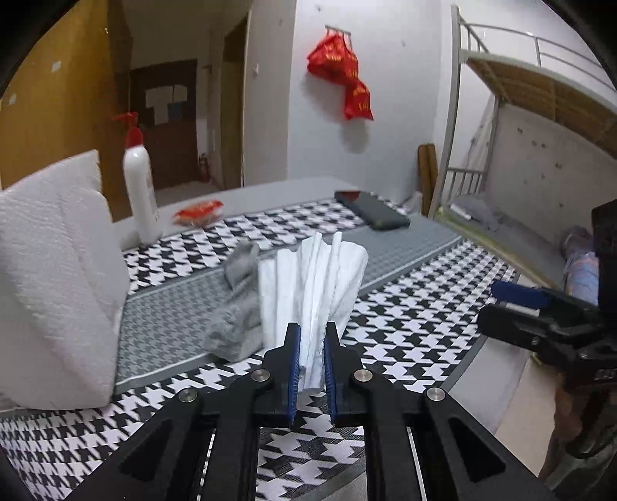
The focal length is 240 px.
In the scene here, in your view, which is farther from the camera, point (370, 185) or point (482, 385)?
point (370, 185)

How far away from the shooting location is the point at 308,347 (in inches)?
4.55

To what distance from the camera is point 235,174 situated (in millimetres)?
2594

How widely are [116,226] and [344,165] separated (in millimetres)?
1471

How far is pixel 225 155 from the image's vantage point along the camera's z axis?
2.427 m

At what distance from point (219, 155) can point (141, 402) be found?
3.020 meters

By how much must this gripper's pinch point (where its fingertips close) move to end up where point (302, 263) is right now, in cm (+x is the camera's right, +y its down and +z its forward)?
(-0.5, -3.8, 2.4)

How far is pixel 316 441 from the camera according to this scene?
120 mm

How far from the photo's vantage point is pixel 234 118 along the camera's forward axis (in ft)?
7.198

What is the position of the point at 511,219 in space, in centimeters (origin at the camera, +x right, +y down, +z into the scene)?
(162.8, -39.9, 137.6)

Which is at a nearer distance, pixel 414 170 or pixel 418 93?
pixel 418 93

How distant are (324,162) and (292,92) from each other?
0.508 metres

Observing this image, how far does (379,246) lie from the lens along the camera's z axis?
31.9cm

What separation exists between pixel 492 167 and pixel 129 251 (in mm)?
2400

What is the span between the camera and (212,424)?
2.39 inches

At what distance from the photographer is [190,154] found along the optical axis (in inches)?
119.52

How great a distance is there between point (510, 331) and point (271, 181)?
1.626 m

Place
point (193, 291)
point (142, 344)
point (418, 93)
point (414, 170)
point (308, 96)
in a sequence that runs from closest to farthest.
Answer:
point (142, 344) < point (193, 291) < point (308, 96) < point (418, 93) < point (414, 170)

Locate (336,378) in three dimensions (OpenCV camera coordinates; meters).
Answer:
(0.009, 0.039, 0.078)

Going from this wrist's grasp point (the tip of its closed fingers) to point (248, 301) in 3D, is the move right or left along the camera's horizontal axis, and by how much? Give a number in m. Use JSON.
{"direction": "left", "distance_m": 0.048}

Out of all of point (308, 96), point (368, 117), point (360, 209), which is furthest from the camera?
point (368, 117)

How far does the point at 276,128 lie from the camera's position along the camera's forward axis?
4.224 feet

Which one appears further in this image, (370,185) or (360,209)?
(370,185)

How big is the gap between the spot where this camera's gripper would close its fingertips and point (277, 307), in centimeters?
2.2

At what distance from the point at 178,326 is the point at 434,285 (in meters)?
0.275

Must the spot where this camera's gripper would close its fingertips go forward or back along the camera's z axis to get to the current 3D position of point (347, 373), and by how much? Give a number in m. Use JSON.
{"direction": "back", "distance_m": 0.050}

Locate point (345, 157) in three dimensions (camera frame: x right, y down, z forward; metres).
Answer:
(0.243, -0.764, 1.493)
